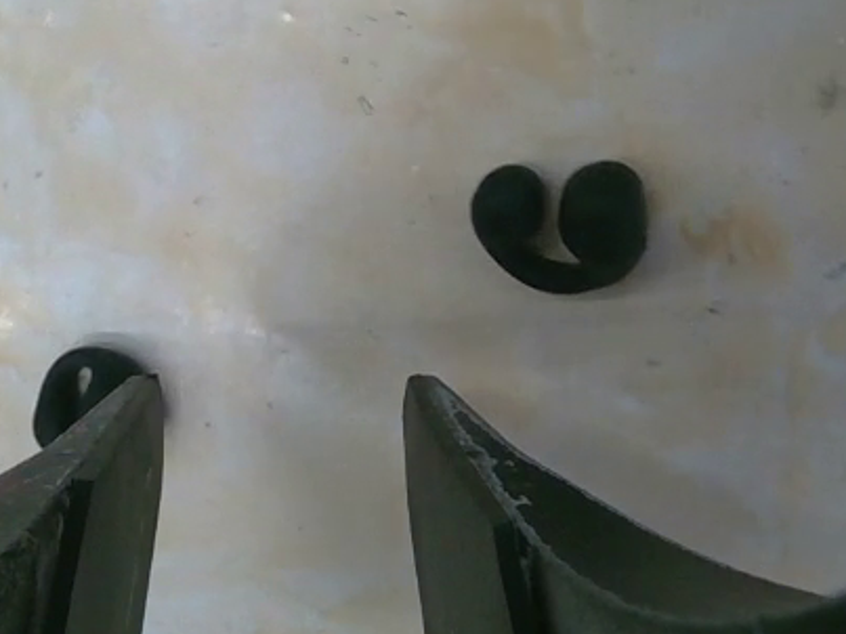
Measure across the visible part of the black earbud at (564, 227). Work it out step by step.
Real size ≈ 2.6 cm
Edge pixels: (475, 230), (647, 226)
Apparent size = √((647 − 475)² + (230 − 226)²) = 172 px
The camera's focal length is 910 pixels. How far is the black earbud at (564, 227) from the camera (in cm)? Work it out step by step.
Depth = focal length × real size / apparent size = 910 × 2.6 / 172 = 13.8 cm
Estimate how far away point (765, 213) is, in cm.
14.0
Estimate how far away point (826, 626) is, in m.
0.038
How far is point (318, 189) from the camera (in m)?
0.161
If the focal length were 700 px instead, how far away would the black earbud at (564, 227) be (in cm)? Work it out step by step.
Depth = focal length × real size / apparent size = 700 × 2.6 / 172 = 10.6 cm
